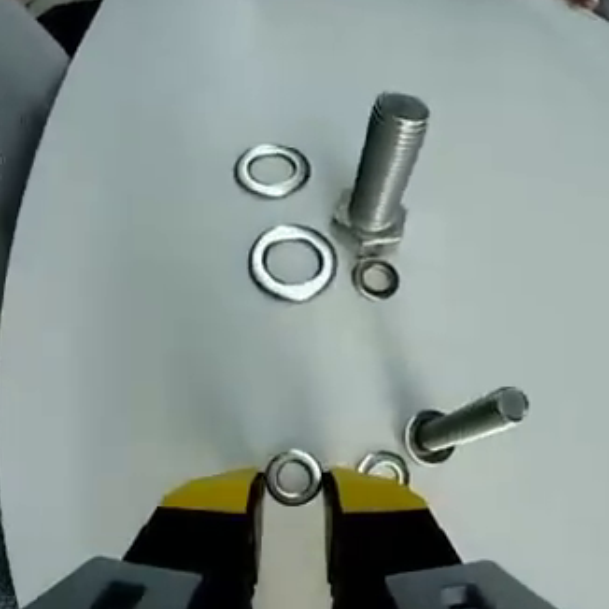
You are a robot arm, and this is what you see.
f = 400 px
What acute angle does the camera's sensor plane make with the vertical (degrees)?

about 64°

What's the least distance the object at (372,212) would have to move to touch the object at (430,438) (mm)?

about 66 mm

